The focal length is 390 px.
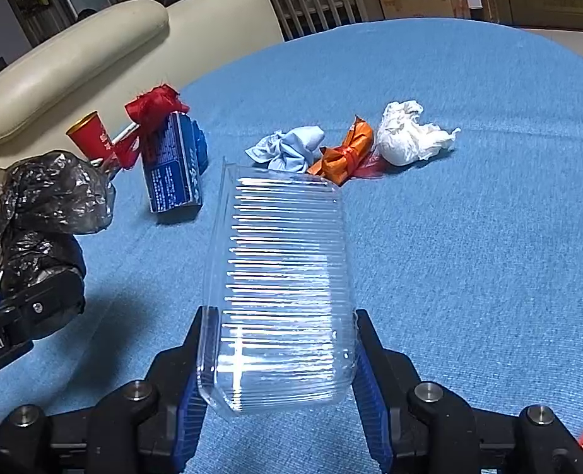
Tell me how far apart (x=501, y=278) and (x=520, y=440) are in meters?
0.168

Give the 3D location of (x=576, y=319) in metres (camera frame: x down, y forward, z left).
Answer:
(0.048, 0.171, -0.160)

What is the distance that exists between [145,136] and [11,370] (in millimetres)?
277

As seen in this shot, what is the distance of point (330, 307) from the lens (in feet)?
0.367

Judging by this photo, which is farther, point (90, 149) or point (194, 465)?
point (90, 149)

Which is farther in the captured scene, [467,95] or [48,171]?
[467,95]

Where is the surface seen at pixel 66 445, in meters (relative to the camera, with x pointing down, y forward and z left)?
(0.046, 0.064, 0.047)

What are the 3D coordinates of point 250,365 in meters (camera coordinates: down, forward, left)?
(0.035, 0.101, 0.011)

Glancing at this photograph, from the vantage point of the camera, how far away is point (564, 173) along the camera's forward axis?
248mm

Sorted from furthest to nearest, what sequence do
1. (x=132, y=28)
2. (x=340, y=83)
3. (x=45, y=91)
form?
(x=132, y=28), (x=45, y=91), (x=340, y=83)

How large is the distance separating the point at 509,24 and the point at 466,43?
7.257 ft

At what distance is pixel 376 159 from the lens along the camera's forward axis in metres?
0.344

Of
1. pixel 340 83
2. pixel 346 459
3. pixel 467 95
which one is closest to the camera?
pixel 346 459

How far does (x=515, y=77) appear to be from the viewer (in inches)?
14.60

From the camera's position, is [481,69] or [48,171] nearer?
[48,171]

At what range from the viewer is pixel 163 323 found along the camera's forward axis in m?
0.287

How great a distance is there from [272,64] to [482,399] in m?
0.683

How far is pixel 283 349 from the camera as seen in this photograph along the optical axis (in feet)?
0.341

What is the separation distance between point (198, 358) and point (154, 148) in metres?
0.300

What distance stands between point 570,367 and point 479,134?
23.3cm

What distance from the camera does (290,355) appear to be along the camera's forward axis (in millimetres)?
103

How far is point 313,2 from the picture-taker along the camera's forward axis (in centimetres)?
198.6

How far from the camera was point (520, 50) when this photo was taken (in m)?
0.419
